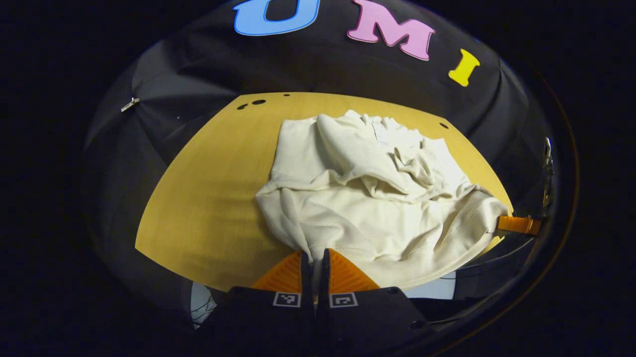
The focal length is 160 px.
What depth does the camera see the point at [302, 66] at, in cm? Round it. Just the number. 46
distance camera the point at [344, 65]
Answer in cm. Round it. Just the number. 44
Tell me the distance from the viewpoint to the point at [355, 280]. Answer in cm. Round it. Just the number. 8
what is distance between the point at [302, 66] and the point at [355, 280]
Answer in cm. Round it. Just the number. 70
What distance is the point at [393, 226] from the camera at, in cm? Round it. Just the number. 20
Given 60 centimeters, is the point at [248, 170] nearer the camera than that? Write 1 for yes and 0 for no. 1
